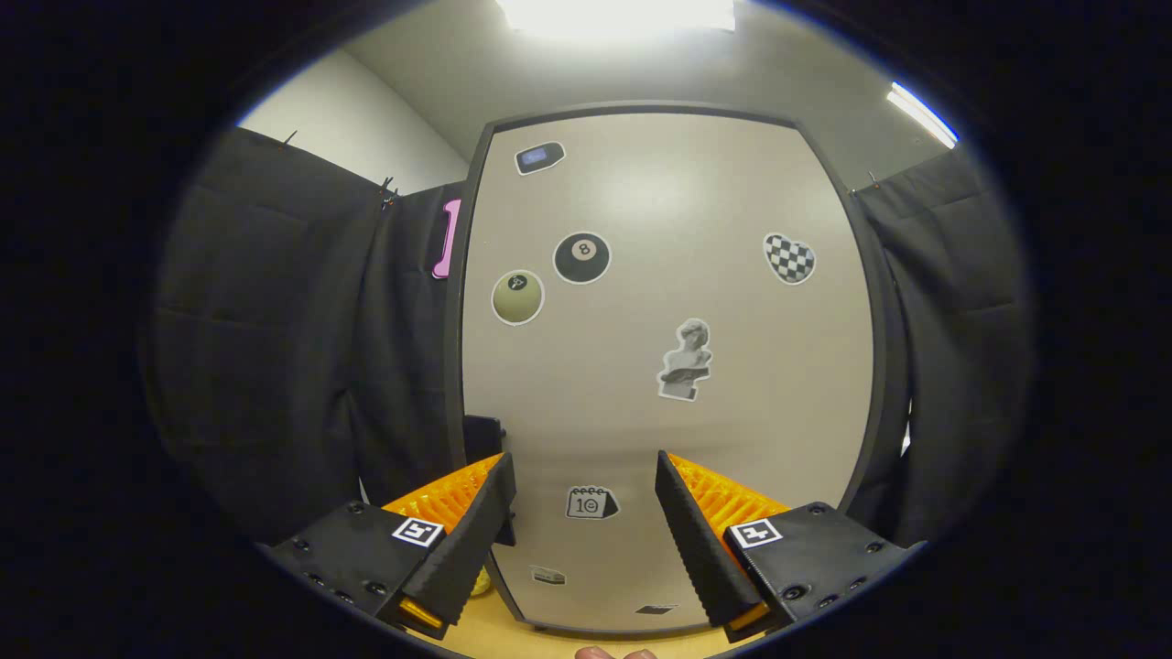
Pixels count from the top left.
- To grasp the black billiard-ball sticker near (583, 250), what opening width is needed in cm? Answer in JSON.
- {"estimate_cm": 4.5}
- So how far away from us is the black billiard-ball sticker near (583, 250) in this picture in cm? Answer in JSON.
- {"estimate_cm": 22.3}
